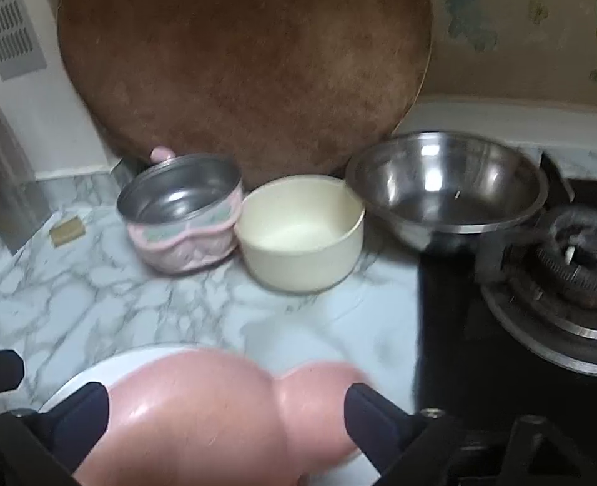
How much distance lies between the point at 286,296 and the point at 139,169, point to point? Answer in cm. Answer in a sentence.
I get 31.5 cm.
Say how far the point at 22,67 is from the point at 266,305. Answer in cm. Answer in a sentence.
I get 41.2 cm.
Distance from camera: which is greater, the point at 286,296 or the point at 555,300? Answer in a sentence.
My answer is the point at 286,296.
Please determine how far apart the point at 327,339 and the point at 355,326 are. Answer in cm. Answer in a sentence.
My estimate is 2.6 cm.
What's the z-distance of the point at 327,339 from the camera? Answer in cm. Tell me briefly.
Around 36.5 cm.
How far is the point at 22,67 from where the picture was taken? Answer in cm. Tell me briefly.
Somewhere near 46.7 cm.
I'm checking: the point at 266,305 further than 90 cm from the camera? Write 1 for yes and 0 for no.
0
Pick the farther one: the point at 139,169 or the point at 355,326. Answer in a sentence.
It's the point at 139,169.
